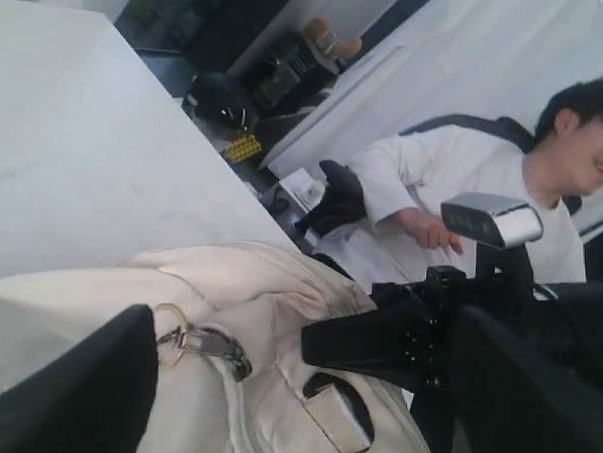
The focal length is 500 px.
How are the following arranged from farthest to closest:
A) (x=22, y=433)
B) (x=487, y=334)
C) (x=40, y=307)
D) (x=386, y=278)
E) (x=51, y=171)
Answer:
(x=386, y=278) > (x=51, y=171) > (x=40, y=307) > (x=487, y=334) > (x=22, y=433)

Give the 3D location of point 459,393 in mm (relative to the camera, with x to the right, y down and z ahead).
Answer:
(36, 38, 116)

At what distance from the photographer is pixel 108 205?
507 millimetres

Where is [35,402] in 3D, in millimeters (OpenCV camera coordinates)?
(-40, 26, 76)

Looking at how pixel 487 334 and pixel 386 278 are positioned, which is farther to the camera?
pixel 386 278

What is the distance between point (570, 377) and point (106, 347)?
82 millimetres

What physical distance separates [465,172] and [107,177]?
705 millimetres

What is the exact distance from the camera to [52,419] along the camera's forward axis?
2.86 inches

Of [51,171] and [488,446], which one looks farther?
[51,171]

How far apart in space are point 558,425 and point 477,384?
0.030 meters

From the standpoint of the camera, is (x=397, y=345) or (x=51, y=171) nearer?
(x=397, y=345)

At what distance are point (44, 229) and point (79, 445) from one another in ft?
1.345

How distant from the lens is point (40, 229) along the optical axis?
440 mm

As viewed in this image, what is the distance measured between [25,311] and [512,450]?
261 millimetres

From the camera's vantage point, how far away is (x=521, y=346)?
0.098 metres

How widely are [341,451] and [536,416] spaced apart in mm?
223

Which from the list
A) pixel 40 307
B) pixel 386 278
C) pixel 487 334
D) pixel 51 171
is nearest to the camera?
pixel 487 334

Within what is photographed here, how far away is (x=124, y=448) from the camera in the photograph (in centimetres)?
10.2

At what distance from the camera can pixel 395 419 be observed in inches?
11.63

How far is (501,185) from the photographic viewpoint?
986 millimetres

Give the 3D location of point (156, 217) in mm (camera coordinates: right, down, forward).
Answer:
(-159, -10, 542)

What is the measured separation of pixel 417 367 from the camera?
274 mm

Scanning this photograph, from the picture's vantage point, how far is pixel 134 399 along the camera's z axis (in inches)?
4.14
